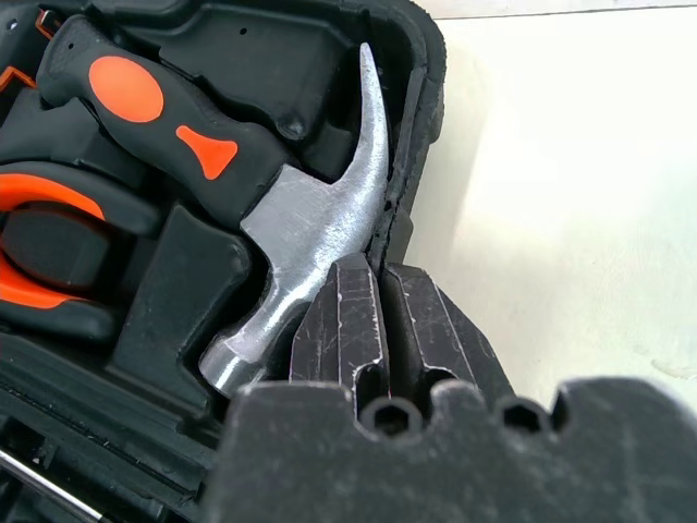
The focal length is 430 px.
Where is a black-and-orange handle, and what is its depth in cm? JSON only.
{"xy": [229, 160], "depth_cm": 12.0}
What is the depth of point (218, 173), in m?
0.121
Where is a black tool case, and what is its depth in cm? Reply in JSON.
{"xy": [117, 420], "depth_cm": 11.0}
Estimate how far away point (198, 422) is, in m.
0.105
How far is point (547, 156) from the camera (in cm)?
13.2
